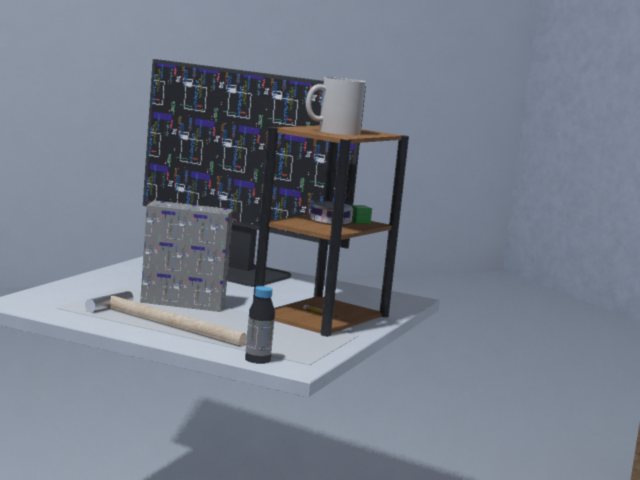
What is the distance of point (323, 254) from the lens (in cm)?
243.4

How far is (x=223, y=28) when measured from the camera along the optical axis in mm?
5284

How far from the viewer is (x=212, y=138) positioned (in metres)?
2.62

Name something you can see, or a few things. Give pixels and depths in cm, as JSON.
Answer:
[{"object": "mug", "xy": [339, 105], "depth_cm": 218.8}, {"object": "can", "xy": [325, 212], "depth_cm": 226.3}]

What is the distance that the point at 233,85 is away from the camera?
257.7 centimetres

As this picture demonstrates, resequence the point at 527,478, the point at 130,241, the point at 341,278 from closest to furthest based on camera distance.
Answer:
the point at 527,478, the point at 130,241, the point at 341,278

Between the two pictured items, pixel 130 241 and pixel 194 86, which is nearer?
pixel 194 86

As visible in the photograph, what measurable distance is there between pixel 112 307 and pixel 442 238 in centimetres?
413.6

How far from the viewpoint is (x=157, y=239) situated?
2.26 metres

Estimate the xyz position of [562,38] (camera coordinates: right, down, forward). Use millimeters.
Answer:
(1292, -1074, 6015)

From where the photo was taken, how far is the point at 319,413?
12.529 ft

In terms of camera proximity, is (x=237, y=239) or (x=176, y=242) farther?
(x=237, y=239)

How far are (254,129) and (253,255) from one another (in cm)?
29.7

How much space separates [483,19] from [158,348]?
439.6 cm

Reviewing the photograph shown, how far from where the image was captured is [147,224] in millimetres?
2259

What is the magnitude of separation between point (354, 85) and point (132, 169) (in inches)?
124.51

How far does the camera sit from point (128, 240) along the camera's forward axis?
5.27m

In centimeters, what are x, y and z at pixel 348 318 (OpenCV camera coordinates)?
(5.8, 16.0, 229.6)
